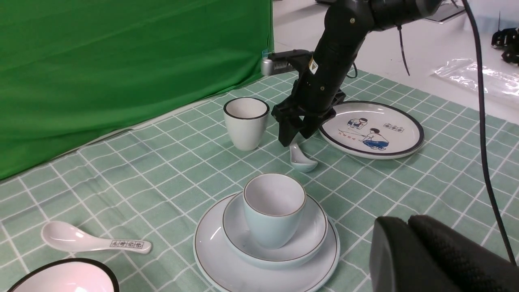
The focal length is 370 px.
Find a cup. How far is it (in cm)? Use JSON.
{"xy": [274, 195], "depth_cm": 45.2}
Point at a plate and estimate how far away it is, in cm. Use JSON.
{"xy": [372, 131], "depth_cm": 69.3}
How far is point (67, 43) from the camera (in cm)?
56.6
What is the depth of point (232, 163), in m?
0.610
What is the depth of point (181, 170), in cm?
59.3
